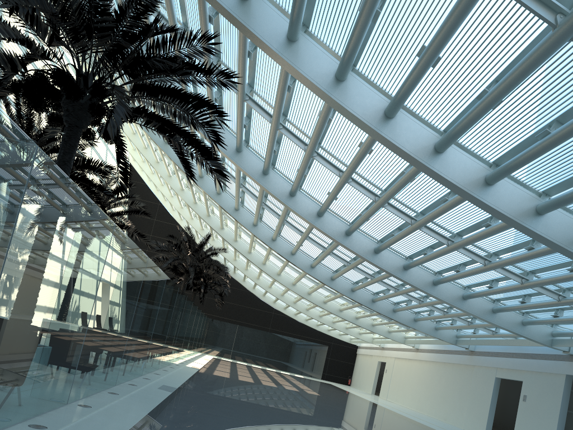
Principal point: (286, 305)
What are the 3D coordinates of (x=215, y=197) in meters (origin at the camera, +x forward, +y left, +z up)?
(19.49, 2.85, 4.33)

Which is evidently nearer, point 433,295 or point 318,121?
point 318,121

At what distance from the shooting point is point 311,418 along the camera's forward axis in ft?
39.7

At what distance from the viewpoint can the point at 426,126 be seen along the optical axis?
7.79 meters

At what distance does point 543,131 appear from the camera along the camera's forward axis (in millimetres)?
6324

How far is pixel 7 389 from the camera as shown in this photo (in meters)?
4.80

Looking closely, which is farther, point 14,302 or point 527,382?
point 527,382

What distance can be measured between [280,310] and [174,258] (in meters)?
14.1

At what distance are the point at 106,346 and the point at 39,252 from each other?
3.70 meters

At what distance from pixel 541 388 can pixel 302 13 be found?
13.4m

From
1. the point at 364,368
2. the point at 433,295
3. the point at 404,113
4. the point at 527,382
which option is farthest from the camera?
the point at 364,368

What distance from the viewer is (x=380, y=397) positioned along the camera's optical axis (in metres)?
30.5

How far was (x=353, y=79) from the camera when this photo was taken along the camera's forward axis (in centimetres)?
761

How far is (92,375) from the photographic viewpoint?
7.74 metres

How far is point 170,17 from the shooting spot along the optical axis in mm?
9830

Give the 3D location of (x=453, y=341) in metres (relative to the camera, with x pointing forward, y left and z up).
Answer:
(20.16, -6.90, -1.49)

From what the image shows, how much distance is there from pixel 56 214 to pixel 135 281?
4271 millimetres

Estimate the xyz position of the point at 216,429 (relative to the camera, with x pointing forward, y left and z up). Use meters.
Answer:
(7.79, 1.12, -1.97)

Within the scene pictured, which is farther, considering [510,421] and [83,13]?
[510,421]

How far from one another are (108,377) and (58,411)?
2.62m

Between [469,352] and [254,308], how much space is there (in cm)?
2039

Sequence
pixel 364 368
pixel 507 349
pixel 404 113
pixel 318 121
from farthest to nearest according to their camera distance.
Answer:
pixel 364 368
pixel 507 349
pixel 318 121
pixel 404 113

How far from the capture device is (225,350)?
36382mm
